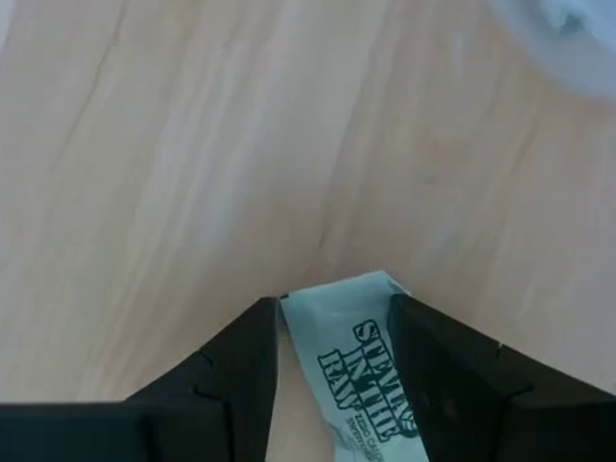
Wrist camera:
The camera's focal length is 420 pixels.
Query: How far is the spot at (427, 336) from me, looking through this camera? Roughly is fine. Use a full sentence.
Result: In this image, the depth of the spot at (427, 336) is roughly 3 in.
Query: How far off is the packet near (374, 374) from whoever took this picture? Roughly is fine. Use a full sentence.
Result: The distance from the camera to the packet near (374, 374) comes out to 4 in.
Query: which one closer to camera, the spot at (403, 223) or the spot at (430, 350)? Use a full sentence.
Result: The nearer to the camera, of the spot at (403, 223) and the spot at (430, 350), is the spot at (430, 350).
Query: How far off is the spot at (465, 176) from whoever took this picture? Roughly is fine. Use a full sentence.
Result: From the lens, the spot at (465, 176) is about 4 in away.
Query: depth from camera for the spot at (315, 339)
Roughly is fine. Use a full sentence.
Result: The depth of the spot at (315, 339) is 4 in.
